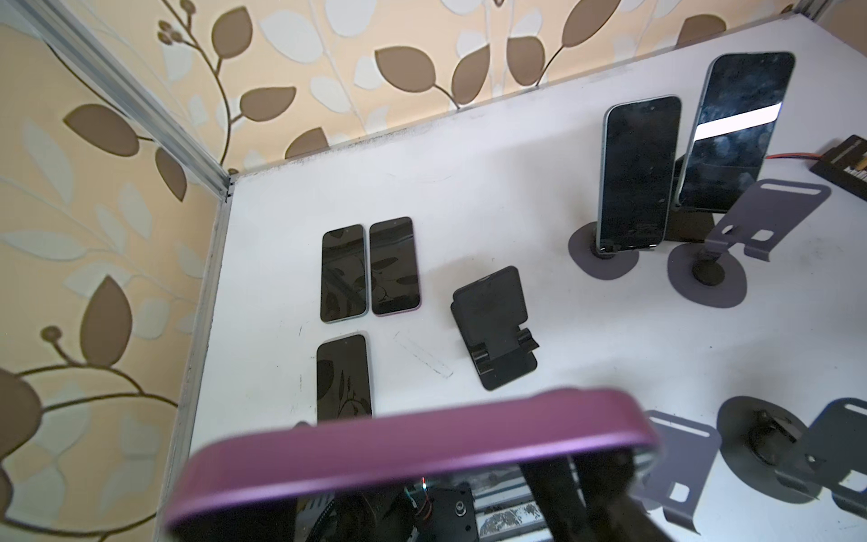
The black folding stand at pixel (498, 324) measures 2.8in across.
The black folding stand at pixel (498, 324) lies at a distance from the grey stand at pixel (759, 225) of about 11.3in.
